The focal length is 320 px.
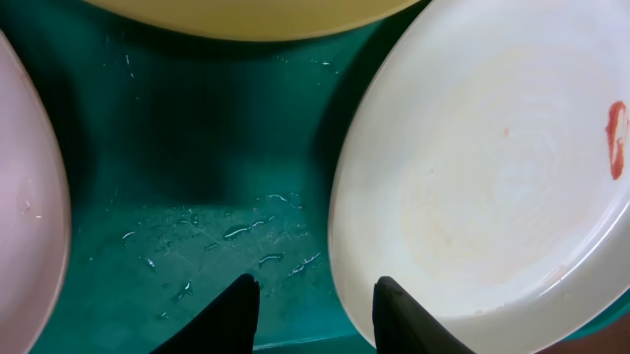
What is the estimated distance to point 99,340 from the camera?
121 mm

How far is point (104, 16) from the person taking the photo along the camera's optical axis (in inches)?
3.42

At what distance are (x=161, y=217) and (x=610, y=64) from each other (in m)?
0.193

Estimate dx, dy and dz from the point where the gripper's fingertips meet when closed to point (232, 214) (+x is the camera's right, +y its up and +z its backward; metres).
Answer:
(-0.030, 0.020, -0.022)

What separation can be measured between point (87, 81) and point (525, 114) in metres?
0.161

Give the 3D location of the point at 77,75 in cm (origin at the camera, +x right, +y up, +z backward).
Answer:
(-6.8, 2.9, -9.0)

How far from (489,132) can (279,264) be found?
0.103 metres

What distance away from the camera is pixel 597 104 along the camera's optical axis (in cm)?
14.3

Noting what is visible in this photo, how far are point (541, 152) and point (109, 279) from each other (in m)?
0.186

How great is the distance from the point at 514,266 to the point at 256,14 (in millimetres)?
173

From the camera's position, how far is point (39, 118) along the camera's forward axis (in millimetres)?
83

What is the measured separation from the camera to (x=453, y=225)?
0.480ft

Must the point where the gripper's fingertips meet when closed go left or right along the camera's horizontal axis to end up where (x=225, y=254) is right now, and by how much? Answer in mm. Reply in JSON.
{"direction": "left", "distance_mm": 34}

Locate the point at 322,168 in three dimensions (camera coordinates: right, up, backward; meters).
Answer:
(0.002, 0.004, -0.120)

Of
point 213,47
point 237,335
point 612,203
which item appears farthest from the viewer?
point 612,203

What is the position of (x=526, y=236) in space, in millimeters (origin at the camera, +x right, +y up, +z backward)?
(107, -30, -162)

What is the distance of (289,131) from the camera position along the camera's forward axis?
0.112 meters

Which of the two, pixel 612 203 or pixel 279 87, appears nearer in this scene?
pixel 279 87

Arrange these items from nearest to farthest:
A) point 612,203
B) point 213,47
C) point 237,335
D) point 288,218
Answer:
1. point 237,335
2. point 213,47
3. point 288,218
4. point 612,203

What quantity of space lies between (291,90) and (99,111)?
0.059 m

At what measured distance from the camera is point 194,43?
9.5 cm

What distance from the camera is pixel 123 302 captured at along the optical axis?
0.387 feet

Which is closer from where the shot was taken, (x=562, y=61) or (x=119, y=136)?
(x=119, y=136)

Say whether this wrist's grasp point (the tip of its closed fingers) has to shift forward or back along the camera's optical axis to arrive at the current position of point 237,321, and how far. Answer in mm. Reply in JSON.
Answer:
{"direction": "back", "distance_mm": 22}

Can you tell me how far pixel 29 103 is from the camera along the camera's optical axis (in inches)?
3.23

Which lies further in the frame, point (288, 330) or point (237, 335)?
point (288, 330)

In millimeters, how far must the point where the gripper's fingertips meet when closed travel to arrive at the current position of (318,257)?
39
